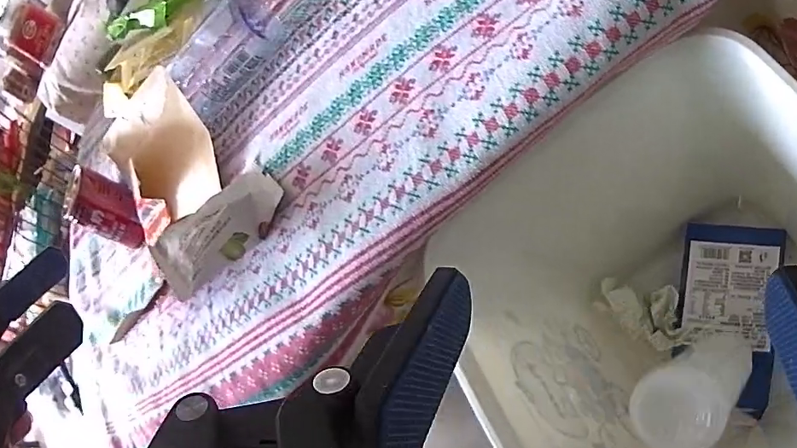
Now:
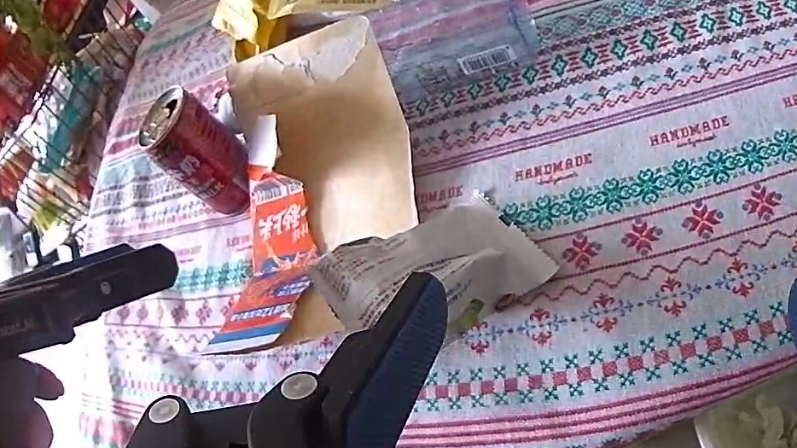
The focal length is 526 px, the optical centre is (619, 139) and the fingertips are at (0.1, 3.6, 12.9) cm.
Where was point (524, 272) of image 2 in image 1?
[265, 203]
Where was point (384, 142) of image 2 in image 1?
[198, 148]
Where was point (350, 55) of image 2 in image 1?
[161, 96]
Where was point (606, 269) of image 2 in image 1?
[313, 182]
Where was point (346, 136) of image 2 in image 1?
[180, 154]
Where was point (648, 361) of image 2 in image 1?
[335, 243]
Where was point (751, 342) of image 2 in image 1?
[391, 207]
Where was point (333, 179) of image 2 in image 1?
[179, 189]
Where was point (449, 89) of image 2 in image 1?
[232, 93]
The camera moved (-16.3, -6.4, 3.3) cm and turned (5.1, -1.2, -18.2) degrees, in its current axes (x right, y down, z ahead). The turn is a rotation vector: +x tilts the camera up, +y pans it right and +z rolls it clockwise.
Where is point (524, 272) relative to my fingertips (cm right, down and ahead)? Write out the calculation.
Same point in image 1: (265, 203)
Lens distortion: too large to triangulate
Depth by eye ~ 22.4 cm
Right of the camera ~ -4.2 cm
Down from the camera ~ 5.9 cm
From the fingertips = (right, down, depth) - fingertips = (-4.2, 5.9, 22.4) - (0.1, 3.6, 12.9) = (-4.3, 2.3, 9.5) cm
Between the fingers? no
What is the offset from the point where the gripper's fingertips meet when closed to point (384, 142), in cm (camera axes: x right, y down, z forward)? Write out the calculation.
Same point in image 1: (198, 148)
Lens distortion: too large to triangulate
Depth by eye ~ 26.9 cm
Right of the camera ~ -13.0 cm
Down from the camera ~ 0.1 cm
From the fingertips = (right, down, depth) - fingertips = (-13.0, 0.1, 26.9) - (0.1, 3.6, 12.9) = (-13.1, -3.5, 14.0) cm
Between the fingers? no
